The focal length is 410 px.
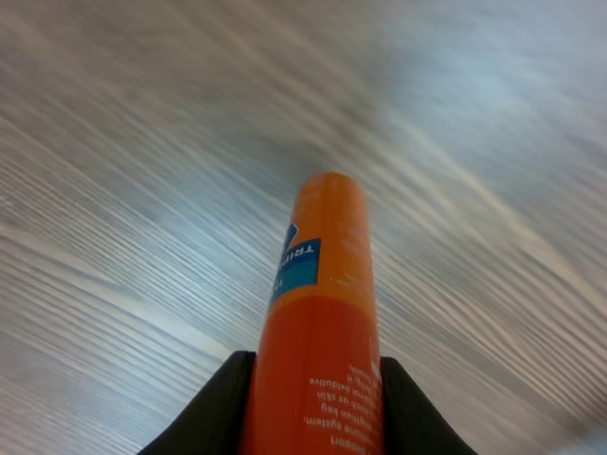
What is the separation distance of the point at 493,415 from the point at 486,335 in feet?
0.213

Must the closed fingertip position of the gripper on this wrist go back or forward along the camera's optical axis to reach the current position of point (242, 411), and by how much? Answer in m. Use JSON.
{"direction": "back", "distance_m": 0.019}

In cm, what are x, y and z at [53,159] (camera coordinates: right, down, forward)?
(-11.9, -3.2, 19.6)

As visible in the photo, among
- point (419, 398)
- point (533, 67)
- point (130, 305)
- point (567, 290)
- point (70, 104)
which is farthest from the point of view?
point (130, 305)

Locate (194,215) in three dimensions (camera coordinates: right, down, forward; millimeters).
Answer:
(-54, -6, 203)

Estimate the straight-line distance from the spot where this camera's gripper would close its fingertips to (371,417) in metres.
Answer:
0.027

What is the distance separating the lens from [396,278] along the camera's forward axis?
21.0cm

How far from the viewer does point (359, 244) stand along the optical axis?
116mm

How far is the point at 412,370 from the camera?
23.7 centimetres

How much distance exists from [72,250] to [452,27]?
211 millimetres

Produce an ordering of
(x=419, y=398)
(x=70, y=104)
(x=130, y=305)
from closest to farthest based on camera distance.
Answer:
(x=419, y=398) < (x=70, y=104) < (x=130, y=305)

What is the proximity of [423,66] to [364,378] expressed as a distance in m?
0.133

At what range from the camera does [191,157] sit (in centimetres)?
19.0

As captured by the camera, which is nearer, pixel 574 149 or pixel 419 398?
pixel 419 398

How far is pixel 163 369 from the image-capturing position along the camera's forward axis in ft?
0.831

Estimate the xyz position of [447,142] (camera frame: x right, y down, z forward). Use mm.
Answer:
(62, -37, 177)

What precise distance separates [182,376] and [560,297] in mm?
219

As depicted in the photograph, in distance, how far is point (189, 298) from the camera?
0.744 feet

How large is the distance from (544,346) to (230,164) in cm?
19.4

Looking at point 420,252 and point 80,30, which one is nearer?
point 80,30

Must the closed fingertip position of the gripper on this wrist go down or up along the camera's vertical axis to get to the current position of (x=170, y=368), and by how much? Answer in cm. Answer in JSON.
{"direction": "down", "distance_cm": 5.2}

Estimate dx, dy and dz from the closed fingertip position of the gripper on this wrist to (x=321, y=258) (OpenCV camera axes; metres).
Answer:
(0.004, -0.026, 0.008)

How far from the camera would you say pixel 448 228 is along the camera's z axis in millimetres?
195

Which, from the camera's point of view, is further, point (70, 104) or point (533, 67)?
point (70, 104)

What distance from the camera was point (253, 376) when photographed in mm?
83

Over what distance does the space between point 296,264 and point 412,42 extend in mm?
110

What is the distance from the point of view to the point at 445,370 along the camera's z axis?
0.235 m
